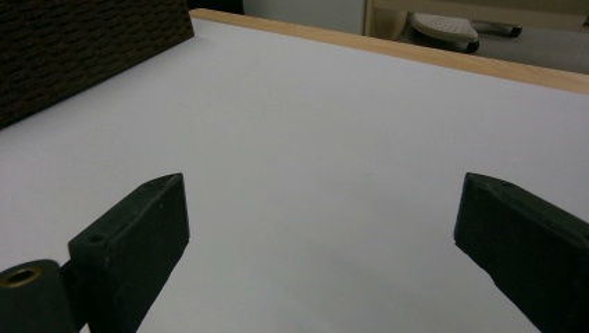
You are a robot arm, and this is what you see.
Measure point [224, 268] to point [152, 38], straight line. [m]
0.408 m.
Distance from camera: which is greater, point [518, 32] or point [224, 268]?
Point [518, 32].
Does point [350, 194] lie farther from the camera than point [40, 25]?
No.
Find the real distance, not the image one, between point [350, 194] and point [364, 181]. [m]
0.020 m.
